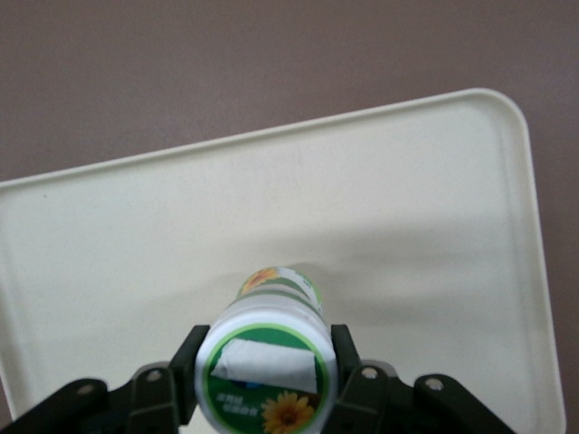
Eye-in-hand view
Prompt: Which object, the green gum or the surface at (42,351), has more distance to the camera?
Response: the surface at (42,351)

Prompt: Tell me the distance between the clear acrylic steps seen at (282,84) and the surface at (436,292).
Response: not in view

Prompt: how far away is the surface at (518,106) from the camera in this shot
Response: 23.7 centimetres

